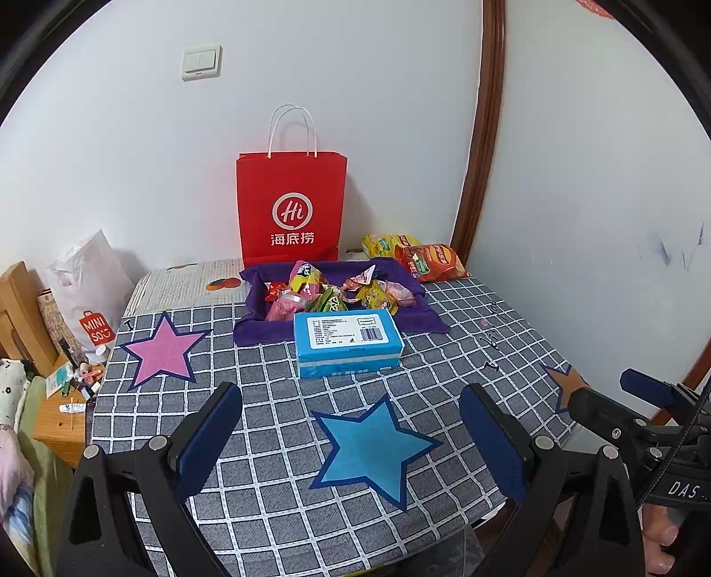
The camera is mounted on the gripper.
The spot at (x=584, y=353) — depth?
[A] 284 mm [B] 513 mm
B
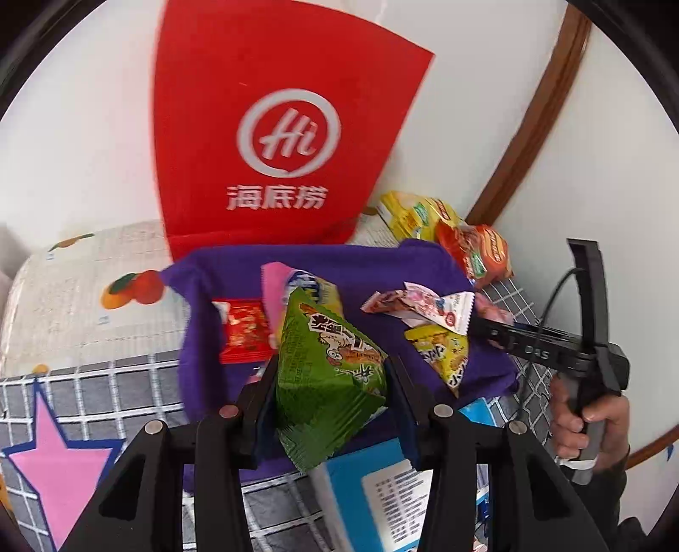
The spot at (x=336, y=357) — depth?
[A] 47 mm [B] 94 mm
B
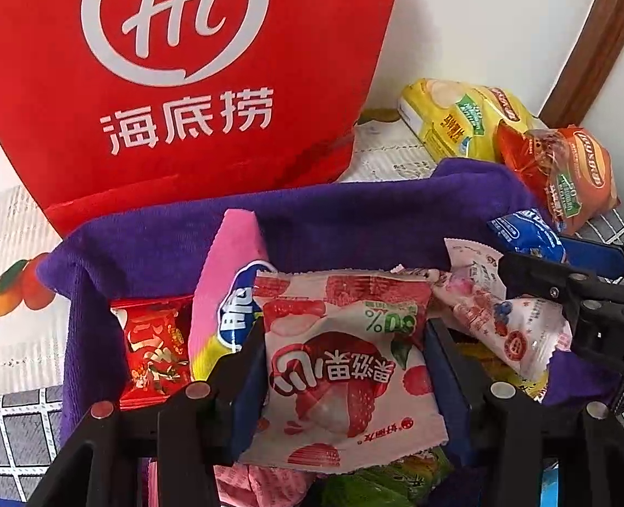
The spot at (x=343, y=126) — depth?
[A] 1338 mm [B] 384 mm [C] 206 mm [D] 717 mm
C
